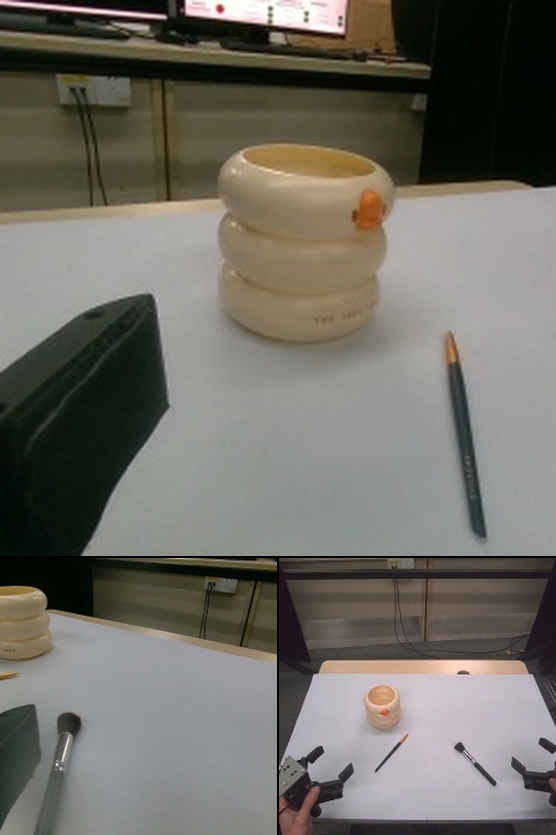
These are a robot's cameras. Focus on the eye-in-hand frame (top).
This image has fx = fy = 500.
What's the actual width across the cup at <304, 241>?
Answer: ~3.8 inches
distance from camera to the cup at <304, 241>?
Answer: ~10.6 inches
